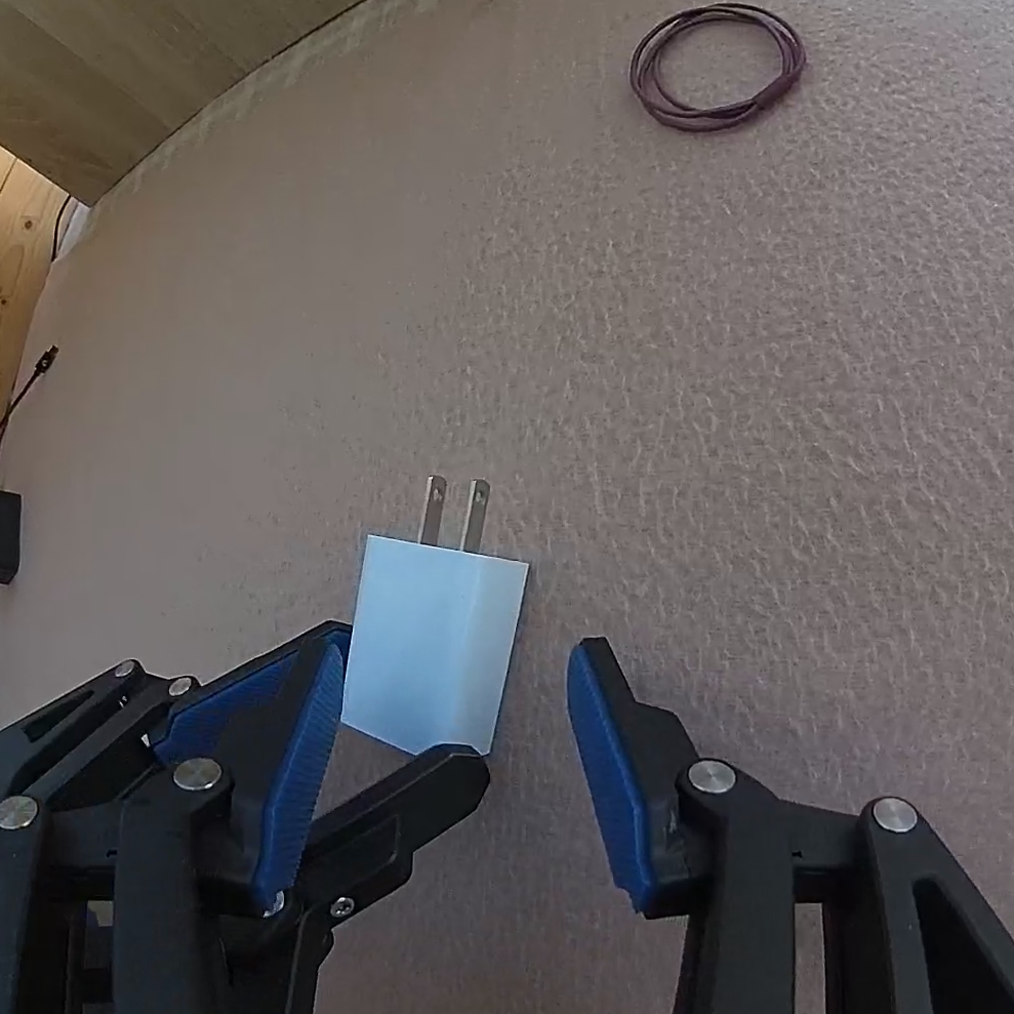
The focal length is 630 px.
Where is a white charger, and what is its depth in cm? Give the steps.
Location: (435, 623)
Edge pixels: (356, 601), (516, 629)
Size in pixels = √((516 - 356)² + (629 - 601)²) = 162 px
Physical size ≈ 3.8 cm
Depth = focal length × physical size / size in pixels = 630 × 3.8 / 162 = 14.8 cm
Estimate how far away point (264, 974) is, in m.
0.08
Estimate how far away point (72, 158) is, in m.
0.42
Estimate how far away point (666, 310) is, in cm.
13.9
